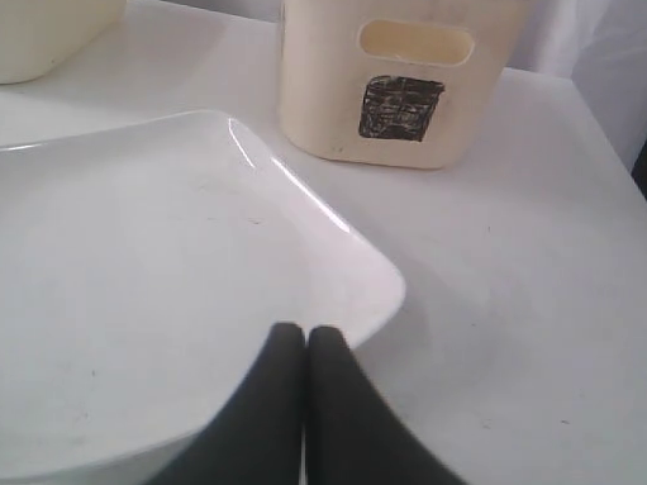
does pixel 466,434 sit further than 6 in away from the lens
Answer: Yep
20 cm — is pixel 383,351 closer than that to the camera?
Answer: Nope
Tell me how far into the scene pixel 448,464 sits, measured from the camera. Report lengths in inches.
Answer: About 11.9 in from the camera.
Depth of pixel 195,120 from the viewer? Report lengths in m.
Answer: Looks like 0.480 m.
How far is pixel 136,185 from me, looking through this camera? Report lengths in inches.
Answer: That's 16.9 in.
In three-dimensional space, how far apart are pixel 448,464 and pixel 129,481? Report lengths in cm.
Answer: Close to 14.4 cm.
